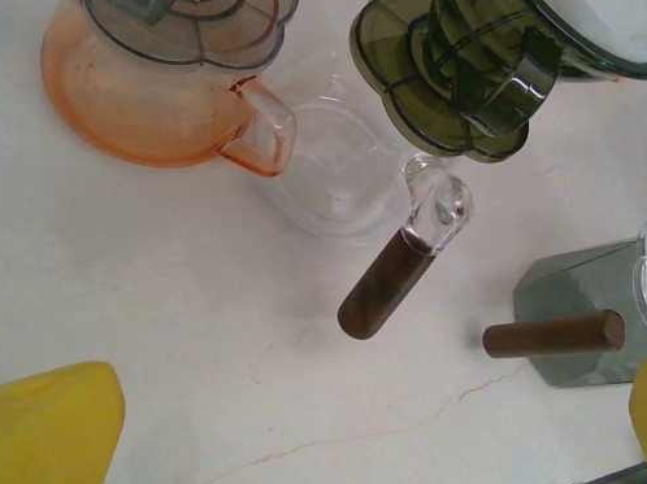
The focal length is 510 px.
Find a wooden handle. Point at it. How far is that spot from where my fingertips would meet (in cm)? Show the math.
Where the fingertips would meet: at (375, 386), depth: about 9.4 cm
Wooden handle: at (595, 332), depth: about 24.9 cm
Forward = object depth - fingertip depth = 24.9 - 9.4 = 15.5 cm
Right of the fingertips: about 11.0 cm
Down from the fingertips: about 3.2 cm
Straight-line distance = sqrt(forward^2 + right^2 + down^2) = sqrt(15.5^2 + 11.0^2 + 3.2^2) = 19.3 cm
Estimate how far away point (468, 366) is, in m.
0.311
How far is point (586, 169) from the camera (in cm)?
44.8
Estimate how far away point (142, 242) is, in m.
0.242
